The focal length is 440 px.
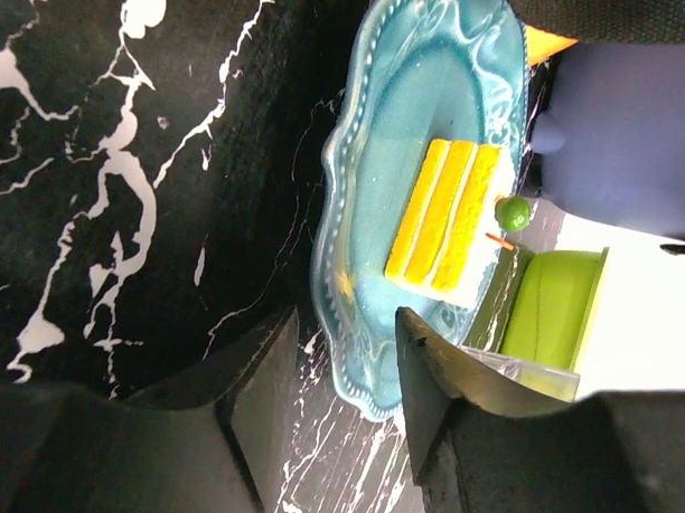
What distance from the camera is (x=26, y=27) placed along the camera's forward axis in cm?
7.5

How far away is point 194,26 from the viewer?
0.100 m

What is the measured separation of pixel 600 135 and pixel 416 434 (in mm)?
338

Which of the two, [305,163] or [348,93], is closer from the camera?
[348,93]

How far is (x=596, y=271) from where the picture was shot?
0.452 meters

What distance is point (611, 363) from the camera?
2.246ft

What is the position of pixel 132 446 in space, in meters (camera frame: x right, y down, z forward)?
(-0.023, 0.021, 0.047)

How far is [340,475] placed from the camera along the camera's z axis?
0.221m

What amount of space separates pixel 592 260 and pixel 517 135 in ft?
0.903

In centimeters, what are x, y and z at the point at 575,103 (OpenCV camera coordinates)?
(19.4, -12.7, 35.7)

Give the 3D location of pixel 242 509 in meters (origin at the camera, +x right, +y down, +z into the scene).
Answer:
(-0.019, 0.049, 0.084)

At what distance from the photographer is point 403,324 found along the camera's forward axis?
0.133 m

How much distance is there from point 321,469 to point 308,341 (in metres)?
0.075

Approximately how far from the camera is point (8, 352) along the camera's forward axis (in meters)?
0.084

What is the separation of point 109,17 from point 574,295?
0.481 m

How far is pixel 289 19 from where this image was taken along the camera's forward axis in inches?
4.86

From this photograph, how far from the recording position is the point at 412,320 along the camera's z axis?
0.129 m

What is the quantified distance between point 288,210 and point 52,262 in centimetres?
7.0

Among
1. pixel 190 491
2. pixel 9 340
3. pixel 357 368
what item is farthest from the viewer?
pixel 357 368

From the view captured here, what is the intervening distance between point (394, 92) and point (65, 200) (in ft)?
0.384

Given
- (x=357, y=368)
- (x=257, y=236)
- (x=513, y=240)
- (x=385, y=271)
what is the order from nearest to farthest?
(x=257, y=236), (x=357, y=368), (x=385, y=271), (x=513, y=240)

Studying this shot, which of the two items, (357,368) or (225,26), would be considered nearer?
(225,26)
